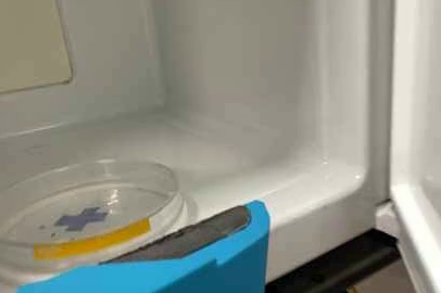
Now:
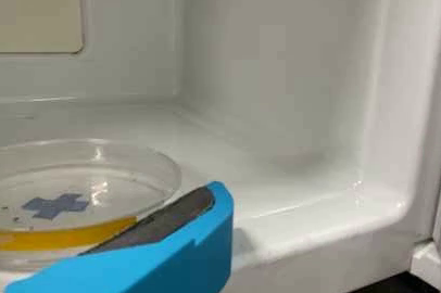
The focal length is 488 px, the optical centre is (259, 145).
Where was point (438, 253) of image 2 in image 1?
[393, 210]
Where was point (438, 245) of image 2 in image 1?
[392, 204]
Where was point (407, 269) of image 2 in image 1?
[373, 226]
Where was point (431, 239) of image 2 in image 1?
[389, 199]
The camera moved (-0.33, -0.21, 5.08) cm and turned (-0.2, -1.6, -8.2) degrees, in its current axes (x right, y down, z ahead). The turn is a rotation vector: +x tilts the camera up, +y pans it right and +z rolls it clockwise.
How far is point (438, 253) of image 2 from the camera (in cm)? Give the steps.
In image 1: (393, 210)
Lens distortion: small
With the camera's turn undone = (393, 210) rotated by (0.2, 1.6, 8.2) degrees = (397, 228)
Shift in x = 397 − 438 = -41 px
Pixels from centre = 397 − 259 = 138 px
Depth = (focal length × move right − pixels from centre × move ahead) / shift = (488 × (-0.33) − 138 × 5.08) / (-41) = (-161.04 − 701.04) / (-41) = -862.08 / (-41) = 21.0 cm
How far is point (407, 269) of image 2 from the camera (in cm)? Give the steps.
In image 1: (373, 226)
Lens distortion: small
With the camera's turn undone = (373, 226) rotated by (0.2, 1.6, 8.2) degrees = (375, 241)
Shift in x = 375 − 407 = -32 px
Pixels from centre = 375 − 259 = 116 px
Depth = (focal length × move right − pixels from centre × move ahead) / shift = (488 × (-0.33) − 116 × 5.08) / (-32) = (-161.04 − 589.28) / (-32) = -750.32 / (-32) = 23.4 cm
